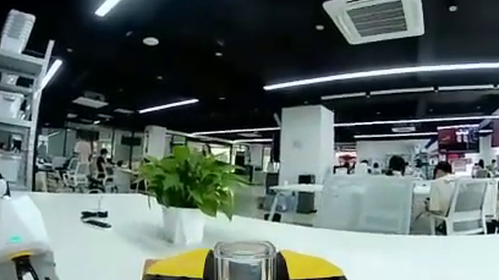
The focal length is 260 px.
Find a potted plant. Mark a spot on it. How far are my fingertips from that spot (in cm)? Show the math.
Where the fingertips would meet: pixel (258, 240), depth ≈ 12.8 cm
Potted plant: pixel (188, 182), depth ≈ 78.6 cm
Ahead = object depth − fingertip depth = 78.6 − 12.8 = 65.8 cm
Right of the fingertips ≈ -16.1 cm
Down from the fingertips ≈ 9.2 cm
Distance = √(ahead² + right² + down²) = √(65.8² + (-16.1)² + 9.2²) = 68.4 cm
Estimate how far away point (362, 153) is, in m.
4.93
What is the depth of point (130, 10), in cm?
266.0
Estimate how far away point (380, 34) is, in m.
2.40
